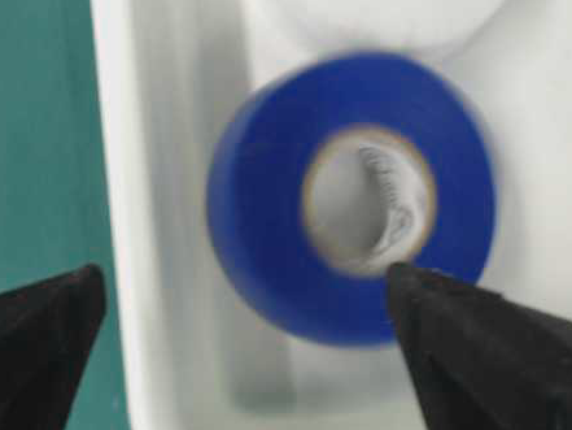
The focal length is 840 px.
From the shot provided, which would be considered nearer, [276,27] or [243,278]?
[243,278]

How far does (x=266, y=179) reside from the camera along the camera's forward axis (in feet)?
0.731

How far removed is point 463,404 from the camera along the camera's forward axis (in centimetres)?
12.7

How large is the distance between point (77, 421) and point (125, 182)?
7.2 cm

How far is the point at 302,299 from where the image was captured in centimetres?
21.8

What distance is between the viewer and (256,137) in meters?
0.225

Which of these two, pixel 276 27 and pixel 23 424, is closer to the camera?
pixel 23 424

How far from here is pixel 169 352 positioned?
0.623ft

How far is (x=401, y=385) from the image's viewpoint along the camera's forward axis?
23.6 centimetres

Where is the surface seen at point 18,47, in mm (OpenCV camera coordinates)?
(-77, -48, 242)

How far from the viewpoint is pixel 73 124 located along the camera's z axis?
23.9 cm

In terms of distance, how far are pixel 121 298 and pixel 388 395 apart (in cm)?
8.5

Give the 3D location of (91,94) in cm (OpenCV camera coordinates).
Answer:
(-5.6, -3.5, 24.2)

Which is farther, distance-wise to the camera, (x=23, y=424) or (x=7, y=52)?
(x=7, y=52)

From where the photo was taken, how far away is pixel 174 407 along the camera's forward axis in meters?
0.187

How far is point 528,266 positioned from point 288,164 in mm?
79

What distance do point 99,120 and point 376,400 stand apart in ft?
0.366

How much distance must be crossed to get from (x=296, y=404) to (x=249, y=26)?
110mm

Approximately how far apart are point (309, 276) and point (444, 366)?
99 mm

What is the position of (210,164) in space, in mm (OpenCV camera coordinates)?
(-21, -14, 238)

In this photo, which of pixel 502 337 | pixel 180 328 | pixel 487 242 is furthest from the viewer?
pixel 487 242

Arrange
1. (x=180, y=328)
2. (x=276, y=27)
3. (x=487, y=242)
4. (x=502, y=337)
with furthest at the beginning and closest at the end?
(x=276, y=27)
(x=487, y=242)
(x=180, y=328)
(x=502, y=337)

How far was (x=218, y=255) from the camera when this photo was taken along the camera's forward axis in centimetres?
22.8
